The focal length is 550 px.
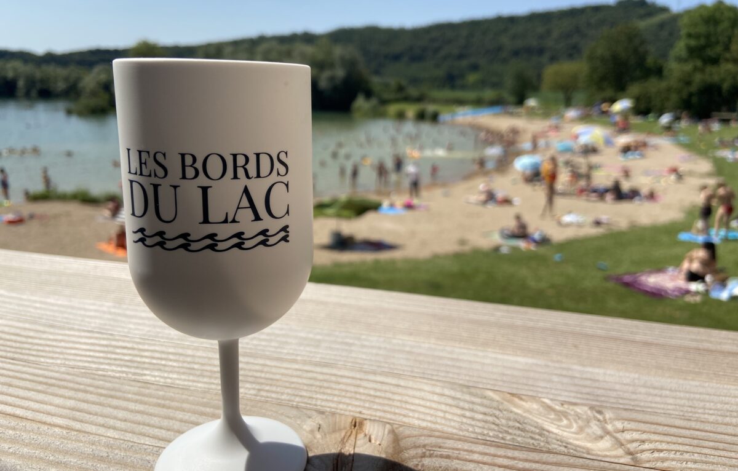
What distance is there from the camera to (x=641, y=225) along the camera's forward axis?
45.8ft

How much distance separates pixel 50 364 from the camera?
122 cm

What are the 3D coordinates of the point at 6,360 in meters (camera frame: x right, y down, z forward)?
(-0.82, 0.28, 1.23)

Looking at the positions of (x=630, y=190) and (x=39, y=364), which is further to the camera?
(x=630, y=190)

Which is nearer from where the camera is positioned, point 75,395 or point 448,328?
point 75,395

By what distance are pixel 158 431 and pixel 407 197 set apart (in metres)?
20.4

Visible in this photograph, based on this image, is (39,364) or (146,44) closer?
(39,364)

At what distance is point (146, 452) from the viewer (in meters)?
0.96

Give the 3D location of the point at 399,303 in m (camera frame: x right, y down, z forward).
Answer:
(0.10, 0.21, 1.72)

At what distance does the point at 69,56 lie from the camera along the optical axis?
48.1m

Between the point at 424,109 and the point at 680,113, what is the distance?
38546mm

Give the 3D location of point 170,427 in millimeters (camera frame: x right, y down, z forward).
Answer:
(-377, 365, 1038)

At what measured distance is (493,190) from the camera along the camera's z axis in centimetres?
2019

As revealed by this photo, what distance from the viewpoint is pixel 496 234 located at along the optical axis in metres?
13.6

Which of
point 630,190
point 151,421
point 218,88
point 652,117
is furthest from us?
point 652,117

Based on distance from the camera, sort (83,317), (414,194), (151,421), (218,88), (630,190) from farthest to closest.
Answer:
(414,194) → (630,190) → (83,317) → (151,421) → (218,88)

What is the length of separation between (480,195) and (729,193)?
8010mm

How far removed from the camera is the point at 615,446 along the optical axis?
1011 millimetres

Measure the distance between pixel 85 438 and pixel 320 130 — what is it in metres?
53.7

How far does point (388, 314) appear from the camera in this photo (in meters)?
1.61

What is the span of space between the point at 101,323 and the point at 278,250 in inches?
32.1

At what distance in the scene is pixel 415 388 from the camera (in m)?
1.19

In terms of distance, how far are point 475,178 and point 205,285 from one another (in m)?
26.1
